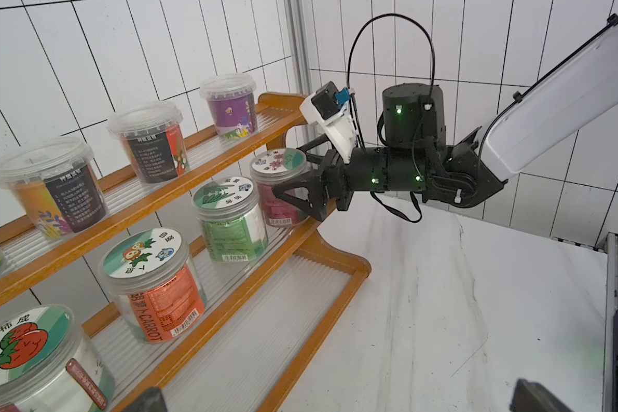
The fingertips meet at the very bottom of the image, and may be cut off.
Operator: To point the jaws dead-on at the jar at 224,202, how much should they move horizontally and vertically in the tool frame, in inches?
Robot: Left: 5.0 inches, down: 3.8 inches.
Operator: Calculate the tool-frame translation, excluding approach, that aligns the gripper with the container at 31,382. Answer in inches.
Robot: Left: 8.8 inches, down: 5.5 inches.
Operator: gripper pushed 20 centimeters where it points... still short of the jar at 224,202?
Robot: Yes.
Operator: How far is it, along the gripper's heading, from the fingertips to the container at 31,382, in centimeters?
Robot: 11.1 centimeters.
